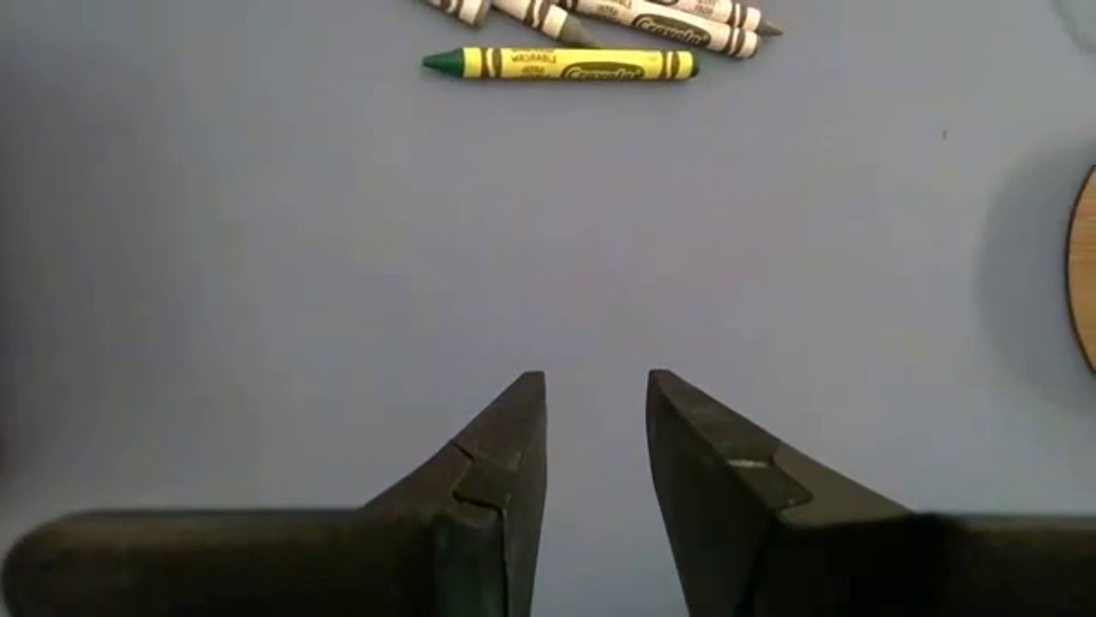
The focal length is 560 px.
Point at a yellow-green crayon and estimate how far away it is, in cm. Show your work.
Pixel: (473, 62)
Endpoints: (423, 61), (697, 66)
Size in the image = sqrt((697 - 423)**2 + (66 - 61)**2) = 274 px
Physical size ~ 9.1 cm
Distance from the camera = focal length * physical size / size in the image = 560 * 9.1 / 274 = 18.6 cm
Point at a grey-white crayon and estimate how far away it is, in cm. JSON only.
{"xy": [572, 31], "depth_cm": 17.9}
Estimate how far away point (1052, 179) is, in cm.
24.0
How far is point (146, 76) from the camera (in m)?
0.152
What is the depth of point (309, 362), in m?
0.163
